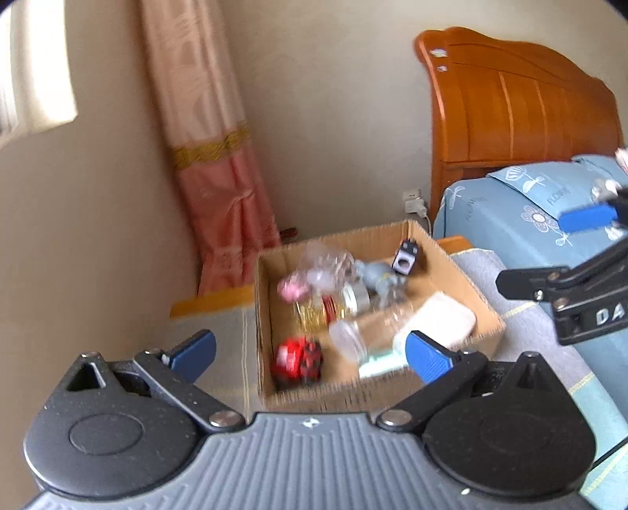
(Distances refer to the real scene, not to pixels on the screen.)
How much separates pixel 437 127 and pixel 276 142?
1.976 feet

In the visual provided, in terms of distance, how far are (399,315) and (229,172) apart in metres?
0.581

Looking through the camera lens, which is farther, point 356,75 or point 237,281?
point 356,75

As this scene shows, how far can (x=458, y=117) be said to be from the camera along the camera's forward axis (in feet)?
2.858

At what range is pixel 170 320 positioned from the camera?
0.430m

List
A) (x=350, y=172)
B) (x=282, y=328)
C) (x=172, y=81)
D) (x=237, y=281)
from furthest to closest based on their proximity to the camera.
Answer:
(x=350, y=172), (x=237, y=281), (x=172, y=81), (x=282, y=328)

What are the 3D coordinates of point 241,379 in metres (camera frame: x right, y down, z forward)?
(-0.085, 0.142, 0.333)

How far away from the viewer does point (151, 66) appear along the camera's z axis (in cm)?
52.1

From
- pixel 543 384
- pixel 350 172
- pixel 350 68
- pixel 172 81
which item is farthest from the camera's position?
pixel 350 172

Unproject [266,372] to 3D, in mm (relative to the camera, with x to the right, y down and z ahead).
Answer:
(-43, 103, 265)

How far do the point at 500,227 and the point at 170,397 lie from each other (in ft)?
2.974

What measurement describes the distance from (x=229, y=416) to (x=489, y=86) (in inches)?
51.12

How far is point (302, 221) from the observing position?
1203 millimetres

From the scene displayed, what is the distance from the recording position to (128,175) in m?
0.484

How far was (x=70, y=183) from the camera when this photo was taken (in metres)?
0.296

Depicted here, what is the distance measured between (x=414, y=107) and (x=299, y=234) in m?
0.720

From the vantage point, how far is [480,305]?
0.939 ft

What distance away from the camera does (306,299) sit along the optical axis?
393mm

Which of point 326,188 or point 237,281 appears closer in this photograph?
point 237,281

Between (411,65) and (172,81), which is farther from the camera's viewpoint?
(411,65)

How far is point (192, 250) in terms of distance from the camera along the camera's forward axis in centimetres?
83.1

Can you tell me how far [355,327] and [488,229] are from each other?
0.726 m

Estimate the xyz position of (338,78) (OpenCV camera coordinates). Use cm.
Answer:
(9.8, -67.5, 90.9)
